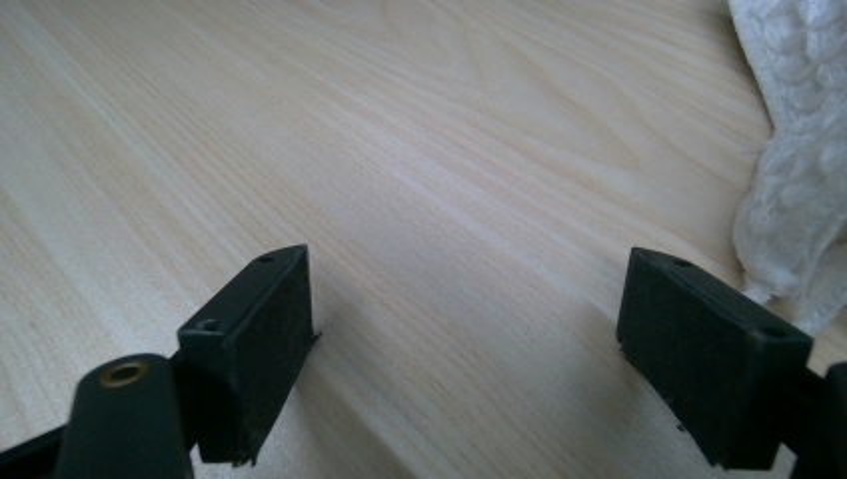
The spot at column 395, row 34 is 0 inches above the table.
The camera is 4 inches above the table.
